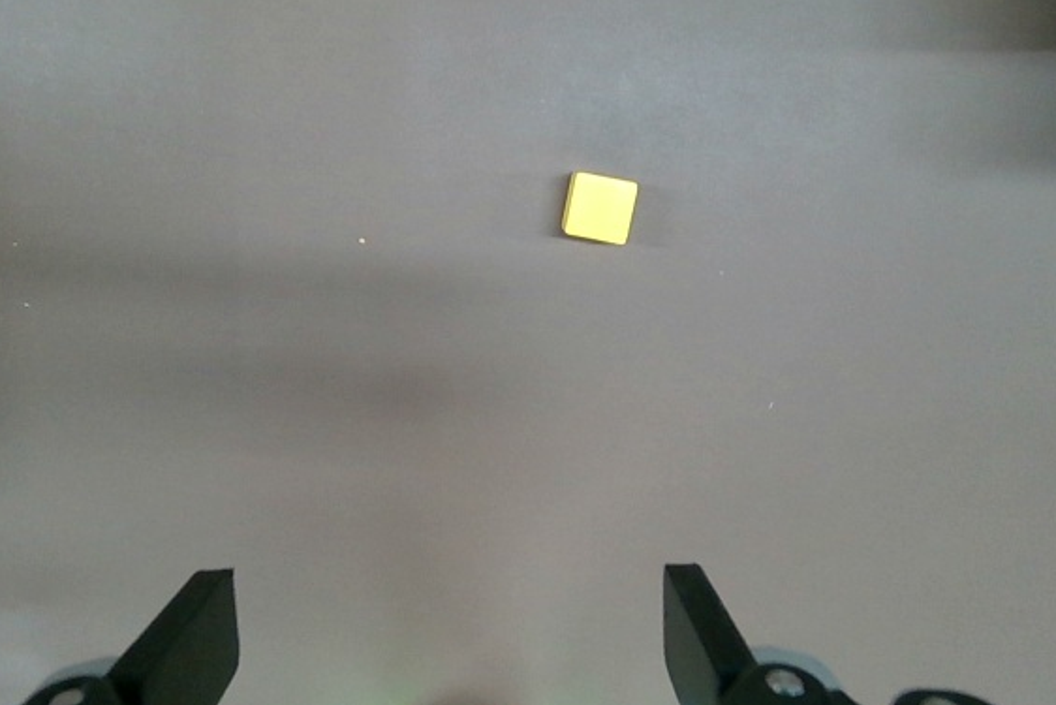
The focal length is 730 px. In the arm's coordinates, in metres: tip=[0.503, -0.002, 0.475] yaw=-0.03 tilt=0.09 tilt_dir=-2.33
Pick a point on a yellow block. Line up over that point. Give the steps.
Yellow block: pixel (600, 203)
Spot straight below the gripper: (514, 283)
Error right in the image ≈ 0.069 m
Error up in the image ≈ 0.069 m
Image right, in the arm's axes = (cos(yaw), sin(yaw)) = (cos(-0.03), sin(-0.03)) = (1.000, -0.030)
Image up, in the arm's axes = (-sin(yaw), cos(yaw)) = (0.030, 1.000)
Move = error right · image right + error up · image up = 0.069 · (1.000, -0.030) + 0.069 · (0.030, 1.000) = (0.071, 0.067) m
New position = tip + move = (0.503, -0.002) + (0.071, 0.067) = (0.574, 0.065) m
Length of the move = √(0.071² + 0.067²) = 0.098 m
Lined up before moving (within 0.02 m)? 0.098 ≥ 0.02, so no
